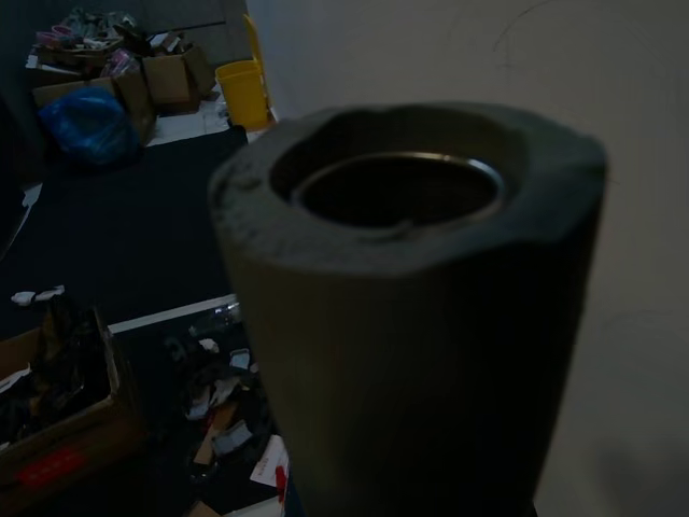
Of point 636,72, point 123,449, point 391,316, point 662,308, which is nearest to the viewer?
point 391,316

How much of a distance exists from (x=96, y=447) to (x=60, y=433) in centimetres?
8.3

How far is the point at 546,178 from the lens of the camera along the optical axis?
0.268 ft

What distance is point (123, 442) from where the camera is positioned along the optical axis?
2.817ft

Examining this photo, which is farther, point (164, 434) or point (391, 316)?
point (164, 434)

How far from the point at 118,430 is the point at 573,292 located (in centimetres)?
94.9

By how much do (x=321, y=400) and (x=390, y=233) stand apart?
0.028m

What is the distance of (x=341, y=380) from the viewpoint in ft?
0.213

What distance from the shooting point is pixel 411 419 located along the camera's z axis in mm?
69

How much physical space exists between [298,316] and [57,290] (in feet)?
4.979

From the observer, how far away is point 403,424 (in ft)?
0.226

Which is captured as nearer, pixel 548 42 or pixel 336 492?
pixel 336 492

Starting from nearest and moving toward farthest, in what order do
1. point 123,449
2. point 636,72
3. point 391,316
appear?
point 391,316 → point 636,72 → point 123,449

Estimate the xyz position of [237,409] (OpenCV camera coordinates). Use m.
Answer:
(-0.231, 0.330, 0.941)

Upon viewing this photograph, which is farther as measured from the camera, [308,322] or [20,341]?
[20,341]

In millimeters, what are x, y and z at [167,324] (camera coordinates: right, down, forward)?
(-468, 182, 1157)

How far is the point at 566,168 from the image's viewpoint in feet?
0.284

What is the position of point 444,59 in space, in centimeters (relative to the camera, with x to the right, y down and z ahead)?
(9.7, -19.3, 43.4)

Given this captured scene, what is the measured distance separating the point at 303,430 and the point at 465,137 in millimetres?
65

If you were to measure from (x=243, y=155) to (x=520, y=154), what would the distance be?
5.4 cm

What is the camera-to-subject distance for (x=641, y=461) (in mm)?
347

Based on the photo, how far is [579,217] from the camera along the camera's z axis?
0.076m

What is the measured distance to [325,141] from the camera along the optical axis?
9.0 centimetres
